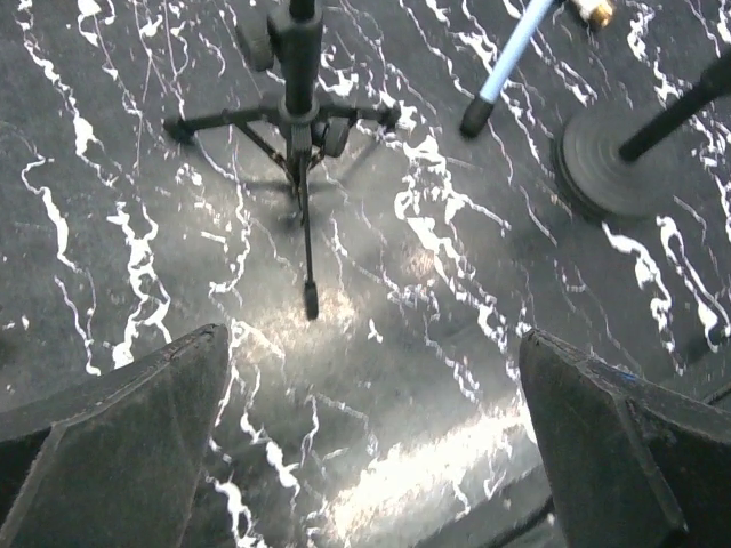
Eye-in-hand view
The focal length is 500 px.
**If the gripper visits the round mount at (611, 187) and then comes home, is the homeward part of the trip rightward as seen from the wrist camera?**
No.

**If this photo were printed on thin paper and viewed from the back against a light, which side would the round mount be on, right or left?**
Left.

